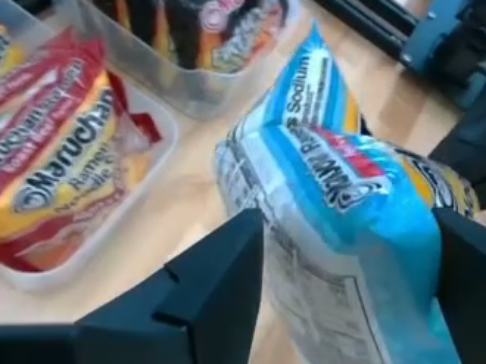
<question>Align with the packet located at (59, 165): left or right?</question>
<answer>The side of the gripper that the packet located at (59, 165) is on is the left.</answer>
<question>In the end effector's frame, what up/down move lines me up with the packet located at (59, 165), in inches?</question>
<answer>The TCP, moving up or down in the gripper frame to center on the packet located at (59, 165), needs to go 1.9 inches down.</answer>
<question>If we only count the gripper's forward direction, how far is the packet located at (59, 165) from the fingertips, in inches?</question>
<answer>The along-axis distance from the fingertips to the packet located at (59, 165) works out to 6.2 inches.</answer>
